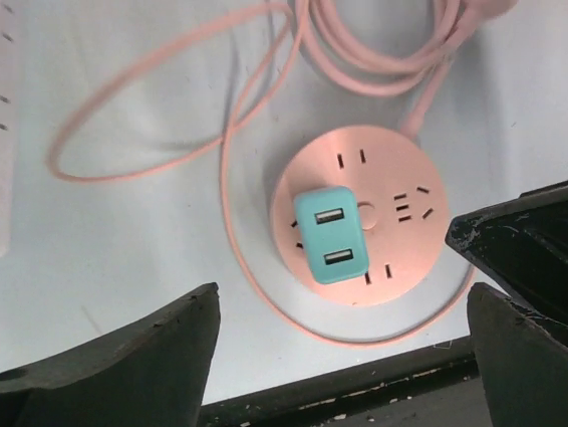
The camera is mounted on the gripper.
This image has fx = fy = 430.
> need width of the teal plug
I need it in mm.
27
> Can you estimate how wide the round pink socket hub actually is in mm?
99
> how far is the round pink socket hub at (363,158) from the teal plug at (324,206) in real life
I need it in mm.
56
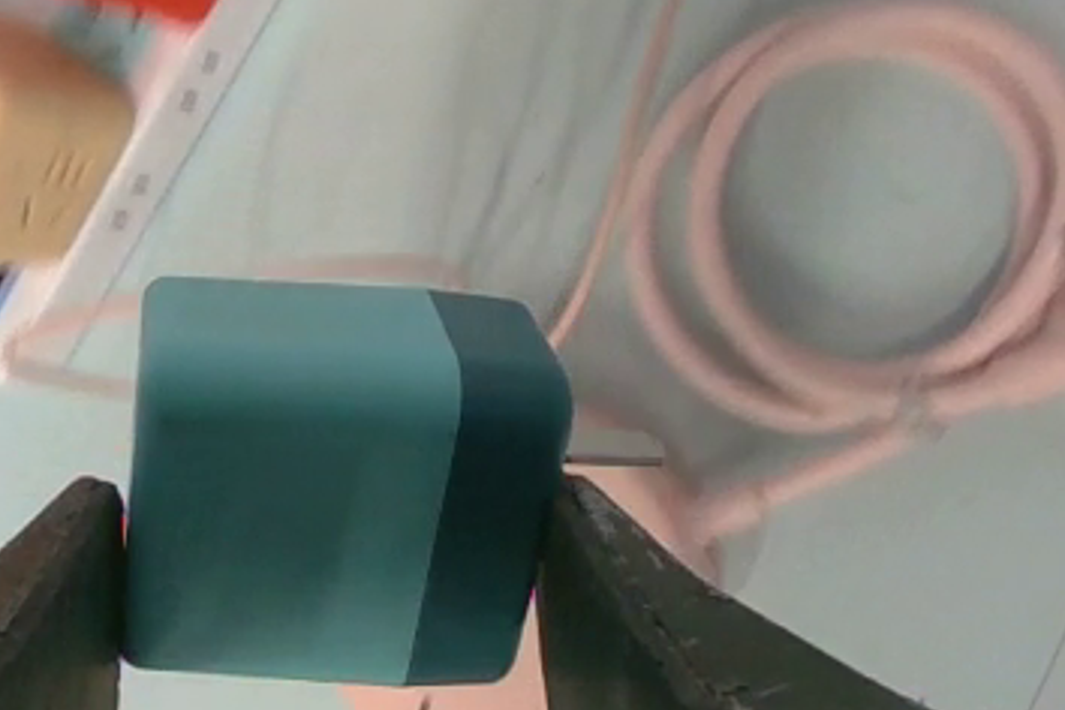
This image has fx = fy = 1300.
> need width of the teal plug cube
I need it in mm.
42
